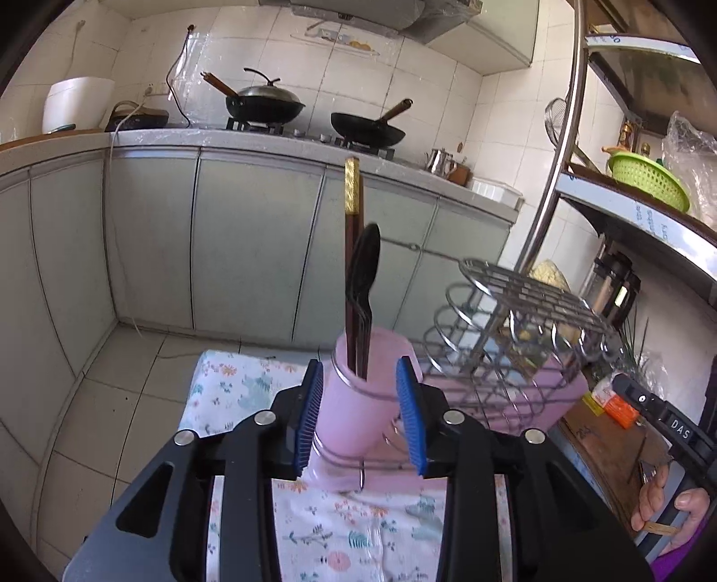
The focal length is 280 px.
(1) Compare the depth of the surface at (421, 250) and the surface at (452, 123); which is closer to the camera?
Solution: The surface at (421, 250), it seems.
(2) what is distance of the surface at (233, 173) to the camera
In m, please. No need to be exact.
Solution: Estimated at 0.70 metres.
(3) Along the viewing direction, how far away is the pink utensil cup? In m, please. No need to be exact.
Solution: About 0.17 metres from the camera.
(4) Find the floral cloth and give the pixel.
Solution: (233, 389)
